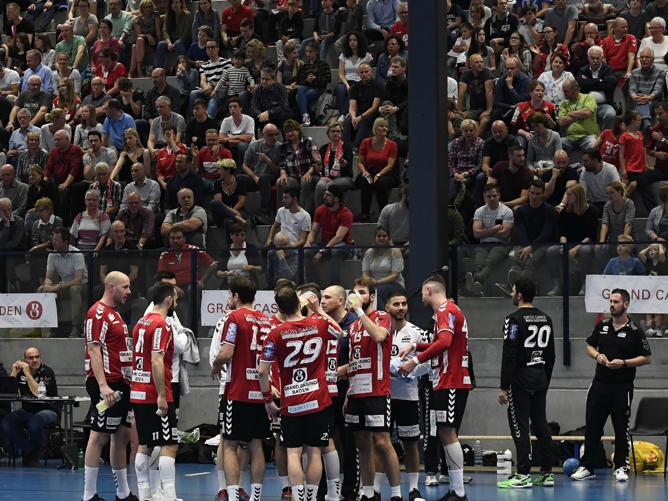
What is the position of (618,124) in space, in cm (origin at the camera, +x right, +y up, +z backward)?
(444, 197, -1742)

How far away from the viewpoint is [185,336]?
11.4 m

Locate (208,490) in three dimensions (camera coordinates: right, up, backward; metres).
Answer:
(-1.45, -2.77, -12.93)

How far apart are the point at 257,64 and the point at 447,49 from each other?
5.84 m

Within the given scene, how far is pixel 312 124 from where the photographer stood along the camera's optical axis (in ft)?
67.6

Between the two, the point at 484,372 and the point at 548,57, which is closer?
the point at 484,372

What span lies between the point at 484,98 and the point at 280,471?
9840 millimetres

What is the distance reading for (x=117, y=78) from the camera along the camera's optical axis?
73.1 ft

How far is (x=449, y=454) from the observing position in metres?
11.0

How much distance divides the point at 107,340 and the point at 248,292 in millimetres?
1582

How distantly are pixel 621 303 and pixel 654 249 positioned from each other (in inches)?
76.6

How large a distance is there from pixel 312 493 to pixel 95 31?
1617 cm

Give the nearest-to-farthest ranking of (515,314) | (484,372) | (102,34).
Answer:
(515,314)
(484,372)
(102,34)

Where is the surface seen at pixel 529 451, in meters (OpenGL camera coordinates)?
(2.23, -2.29, -12.74)

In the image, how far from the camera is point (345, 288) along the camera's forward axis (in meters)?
16.0

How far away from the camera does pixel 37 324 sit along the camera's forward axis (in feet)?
57.8

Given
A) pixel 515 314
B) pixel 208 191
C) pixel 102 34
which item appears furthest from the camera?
pixel 102 34

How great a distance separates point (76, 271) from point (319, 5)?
8.00 metres

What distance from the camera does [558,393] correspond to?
608 inches

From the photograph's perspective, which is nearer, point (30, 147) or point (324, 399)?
point (324, 399)

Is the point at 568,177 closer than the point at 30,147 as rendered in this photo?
Yes

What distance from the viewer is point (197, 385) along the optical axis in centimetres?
1704

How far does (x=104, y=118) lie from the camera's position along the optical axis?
70.2 ft
